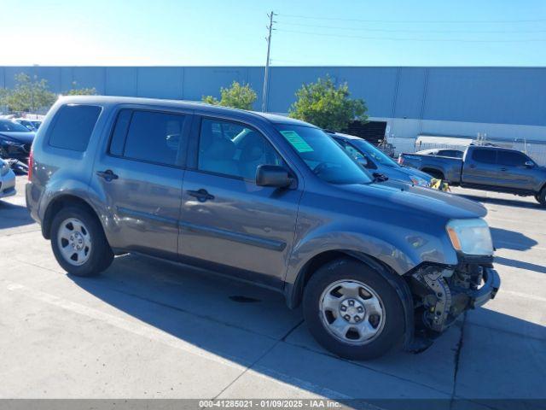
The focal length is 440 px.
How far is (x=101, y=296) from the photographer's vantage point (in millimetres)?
4473

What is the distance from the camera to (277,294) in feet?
16.1

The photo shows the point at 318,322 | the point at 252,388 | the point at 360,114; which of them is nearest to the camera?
the point at 252,388

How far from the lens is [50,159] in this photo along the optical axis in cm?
491

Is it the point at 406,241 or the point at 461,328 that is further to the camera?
the point at 461,328

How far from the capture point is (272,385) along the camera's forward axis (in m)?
3.12

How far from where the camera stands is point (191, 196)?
407cm

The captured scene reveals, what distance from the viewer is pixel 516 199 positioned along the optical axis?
55.7ft

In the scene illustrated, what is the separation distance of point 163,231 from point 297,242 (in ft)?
4.65

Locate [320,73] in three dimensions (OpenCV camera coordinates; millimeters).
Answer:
(5248, -14516, 48594)

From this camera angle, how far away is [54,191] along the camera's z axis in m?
4.82

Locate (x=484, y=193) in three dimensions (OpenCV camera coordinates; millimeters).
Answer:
(8850, -483, 18375)

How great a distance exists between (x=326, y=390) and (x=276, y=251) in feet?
3.84

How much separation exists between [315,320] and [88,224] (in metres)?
2.68

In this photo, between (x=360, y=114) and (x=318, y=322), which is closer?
(x=318, y=322)

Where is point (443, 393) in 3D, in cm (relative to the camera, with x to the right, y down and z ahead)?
(124, 137, 319)

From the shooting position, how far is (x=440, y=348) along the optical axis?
389cm

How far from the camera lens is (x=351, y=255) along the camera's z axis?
11.6 ft

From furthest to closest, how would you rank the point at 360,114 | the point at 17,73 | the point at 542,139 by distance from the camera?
the point at 17,73, the point at 542,139, the point at 360,114

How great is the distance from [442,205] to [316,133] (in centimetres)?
154

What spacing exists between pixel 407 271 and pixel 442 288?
29 centimetres

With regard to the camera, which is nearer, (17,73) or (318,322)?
(318,322)

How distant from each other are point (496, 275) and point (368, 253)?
1490 millimetres
